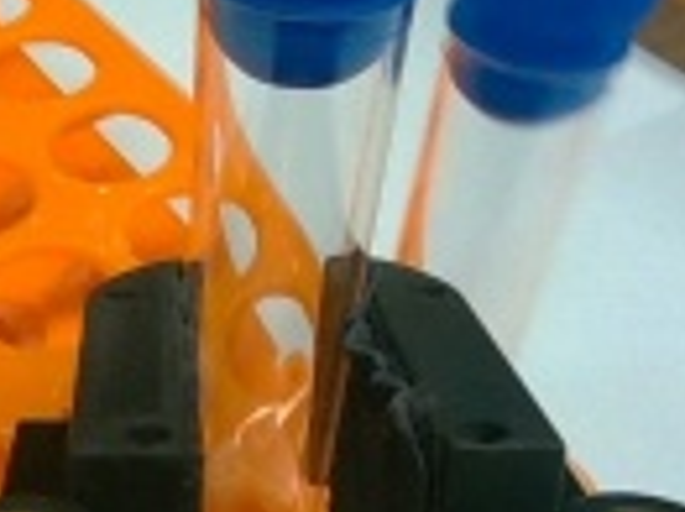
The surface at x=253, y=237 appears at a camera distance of 7.5 centimetres.
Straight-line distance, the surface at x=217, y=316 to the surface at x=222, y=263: 0.4 centimetres.
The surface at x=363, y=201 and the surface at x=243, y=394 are 1.7 centimetres apart.
